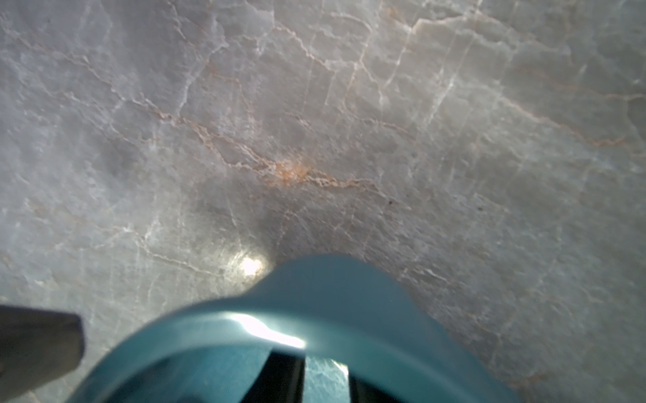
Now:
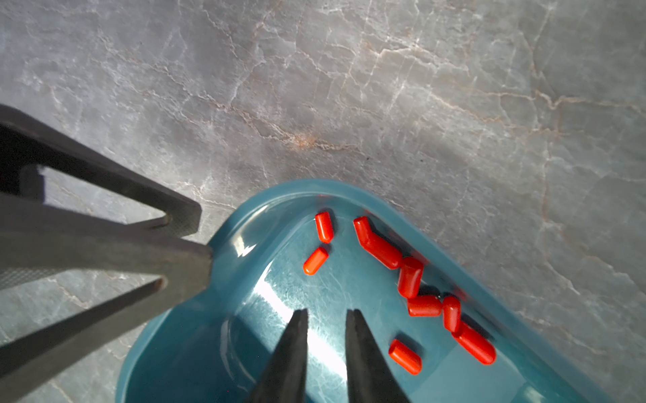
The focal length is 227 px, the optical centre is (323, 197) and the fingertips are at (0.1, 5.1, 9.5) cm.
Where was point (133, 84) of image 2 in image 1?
[44, 83]
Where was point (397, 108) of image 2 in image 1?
[440, 122]
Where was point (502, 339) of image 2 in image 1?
out of view
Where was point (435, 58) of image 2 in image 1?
[511, 34]
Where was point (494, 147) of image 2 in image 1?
[609, 189]
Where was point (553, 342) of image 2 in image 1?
out of view
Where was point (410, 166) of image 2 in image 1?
[461, 217]
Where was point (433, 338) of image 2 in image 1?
out of view
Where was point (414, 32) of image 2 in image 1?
out of view
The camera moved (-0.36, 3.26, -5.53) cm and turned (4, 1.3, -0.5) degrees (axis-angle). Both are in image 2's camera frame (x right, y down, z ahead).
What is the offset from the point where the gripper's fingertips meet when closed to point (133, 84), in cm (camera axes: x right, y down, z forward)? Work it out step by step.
Same point in image 1: (44, 83)
Lens distortion: small
Without the rotation = (44, 83) rotated by (-4, -1.3, 0.5) degrees = (41, 97)
Disparity in x = 41 - 133 = -92 px
Pixels from centre = 41 - 323 = -282 px
Depth = (focal length × move right - pixels from centre × move ahead) / disparity = (227 × (-0.36) - (-282) × (-5.53)) / (-92) = (-81.72 - 1559.46) / (-92) = -1641.18 / (-92) = 17.8 cm
Right of the camera ≈ -15.0 cm
Down from the camera ≈ -8.3 cm
Offset = (right, down, depth) - fingertips = (-15.0, -8.3, 17.8) - (0.1, 5.1, 9.5) = (-15.1, -13.4, 8.3) cm
Between the fingers? no
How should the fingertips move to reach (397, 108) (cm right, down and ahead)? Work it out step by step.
Same point in image 1: (440, 122)
Lens distortion: small
Without the rotation = (440, 122) rotated by (-4, -1.3, 0.5) degrees = (432, 141)
Disparity in x = 432 - 397 = 35 px
Pixels from centre = 432 - 323 = 109 px
Depth = (focal length × move right - pixels from centre × move ahead) / disparity = (227 × (-0.36) - 109 × (-5.53)) / 35 = (-81.72 - (-602.77)) / 35 = 521.05 / 35 = 14.9 cm
Right of the camera ≈ 4.8 cm
Down from the camera ≈ -5.4 cm
Offset = (right, down, depth) - fingertips = (4.8, -5.4, 14.9) - (0.1, 5.1, 9.5) = (4.7, -10.5, 5.4) cm
Between the fingers? no
